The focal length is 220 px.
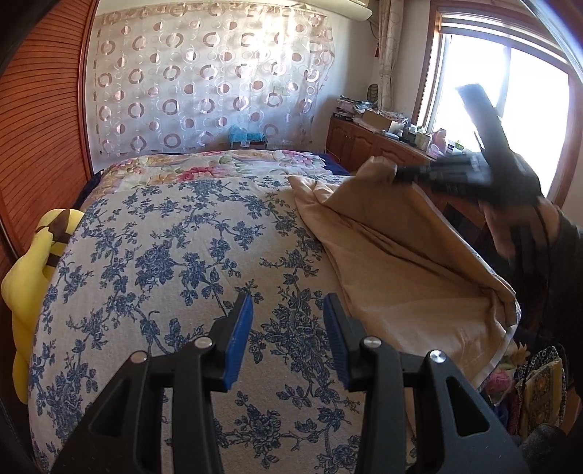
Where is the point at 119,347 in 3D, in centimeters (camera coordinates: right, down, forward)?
(-14.1, 8.7, 13.0)

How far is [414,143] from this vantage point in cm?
153.1

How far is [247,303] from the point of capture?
0.354ft

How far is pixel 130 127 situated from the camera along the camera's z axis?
4.544ft

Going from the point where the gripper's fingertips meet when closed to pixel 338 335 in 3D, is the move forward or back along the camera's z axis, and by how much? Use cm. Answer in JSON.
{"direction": "back", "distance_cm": 4.9}

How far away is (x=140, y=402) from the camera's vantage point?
42 mm

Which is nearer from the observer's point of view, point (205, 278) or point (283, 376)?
point (283, 376)

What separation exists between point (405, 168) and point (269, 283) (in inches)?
7.85

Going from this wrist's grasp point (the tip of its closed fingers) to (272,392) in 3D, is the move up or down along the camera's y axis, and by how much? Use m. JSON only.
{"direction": "down", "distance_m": 0.073}

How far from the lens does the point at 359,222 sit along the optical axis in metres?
0.294

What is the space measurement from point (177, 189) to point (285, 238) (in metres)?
0.216

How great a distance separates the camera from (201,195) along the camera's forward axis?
0.339 meters

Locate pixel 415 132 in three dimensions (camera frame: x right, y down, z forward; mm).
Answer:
(1080, -933, 1519)

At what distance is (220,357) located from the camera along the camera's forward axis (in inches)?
2.73

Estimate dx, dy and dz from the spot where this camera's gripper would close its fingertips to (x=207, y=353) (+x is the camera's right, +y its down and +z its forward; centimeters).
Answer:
(-2.9, 0.5, -6.2)

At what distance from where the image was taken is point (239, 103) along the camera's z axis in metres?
1.682

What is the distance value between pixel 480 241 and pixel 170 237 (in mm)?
1075

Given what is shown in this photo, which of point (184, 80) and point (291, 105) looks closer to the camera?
point (184, 80)

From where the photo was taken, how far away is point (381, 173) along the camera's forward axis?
24.2 cm

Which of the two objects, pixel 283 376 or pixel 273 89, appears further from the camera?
pixel 273 89

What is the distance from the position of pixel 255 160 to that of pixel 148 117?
116.3cm

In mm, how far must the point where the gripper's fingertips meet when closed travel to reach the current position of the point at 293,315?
71

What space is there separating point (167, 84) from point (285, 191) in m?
1.825

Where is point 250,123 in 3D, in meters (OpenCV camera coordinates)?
(-0.353, -1.095, 1.828)

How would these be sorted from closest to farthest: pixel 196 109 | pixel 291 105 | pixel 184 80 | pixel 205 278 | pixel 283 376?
pixel 283 376 < pixel 205 278 < pixel 184 80 < pixel 196 109 < pixel 291 105

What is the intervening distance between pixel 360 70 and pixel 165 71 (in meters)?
1.910

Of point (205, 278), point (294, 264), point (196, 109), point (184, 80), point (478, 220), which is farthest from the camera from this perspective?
point (196, 109)
